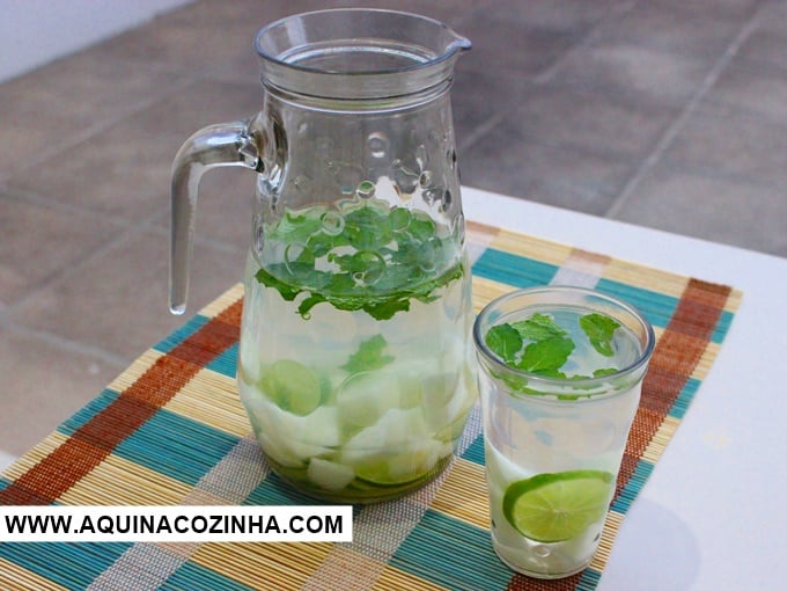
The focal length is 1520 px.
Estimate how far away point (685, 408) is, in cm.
85.3
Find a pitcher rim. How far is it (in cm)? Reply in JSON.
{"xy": [409, 67], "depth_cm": 68.7}
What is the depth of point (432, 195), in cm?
73.8
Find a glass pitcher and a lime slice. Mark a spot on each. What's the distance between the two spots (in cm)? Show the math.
Glass pitcher: pixel (347, 253), depth ≈ 72.7 cm
Lime slice: pixel (557, 503), depth ≈ 70.6 cm
Difference in the image plane ≈ 15.2 cm
Depth difference = 72.7 − 70.6 = 2.1 cm
Distance = √(difference in the image plane² + depth difference²) = √(15.2² + 2.1²) = 15.3 cm
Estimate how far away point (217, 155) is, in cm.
73.9
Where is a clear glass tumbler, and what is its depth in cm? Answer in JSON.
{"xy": [557, 418], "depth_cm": 69.2}
